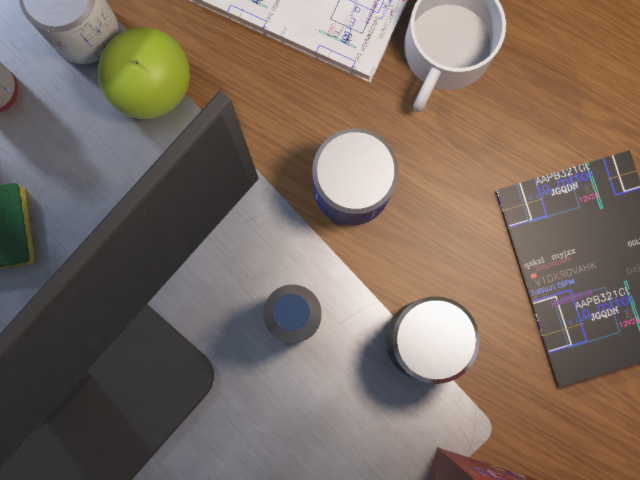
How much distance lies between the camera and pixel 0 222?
1.07m

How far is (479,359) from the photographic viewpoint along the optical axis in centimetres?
108.5

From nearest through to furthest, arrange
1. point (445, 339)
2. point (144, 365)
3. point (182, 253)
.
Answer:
point (182, 253), point (445, 339), point (144, 365)

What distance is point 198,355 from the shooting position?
3.525 ft

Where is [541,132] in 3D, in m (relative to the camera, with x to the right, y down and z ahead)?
(0.211, -0.103, 1.104)

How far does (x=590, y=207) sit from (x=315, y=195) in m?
0.26

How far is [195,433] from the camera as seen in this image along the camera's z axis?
1078mm

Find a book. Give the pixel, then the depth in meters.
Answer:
(580, 263), 1.082 meters

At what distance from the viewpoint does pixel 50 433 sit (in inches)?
42.04

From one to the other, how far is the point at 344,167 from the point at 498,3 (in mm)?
210

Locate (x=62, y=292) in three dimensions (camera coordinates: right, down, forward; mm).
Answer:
(-143, 29, 644)

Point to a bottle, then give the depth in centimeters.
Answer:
(292,313), 94.0 centimeters

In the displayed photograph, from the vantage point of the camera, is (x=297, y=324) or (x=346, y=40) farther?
(x=346, y=40)

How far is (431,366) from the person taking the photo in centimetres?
97.5

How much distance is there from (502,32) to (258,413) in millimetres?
414

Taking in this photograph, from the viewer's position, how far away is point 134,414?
107.0 cm

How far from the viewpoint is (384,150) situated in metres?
0.99

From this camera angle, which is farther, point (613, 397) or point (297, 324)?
point (613, 397)

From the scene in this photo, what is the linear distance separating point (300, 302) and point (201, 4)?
34.1 centimetres
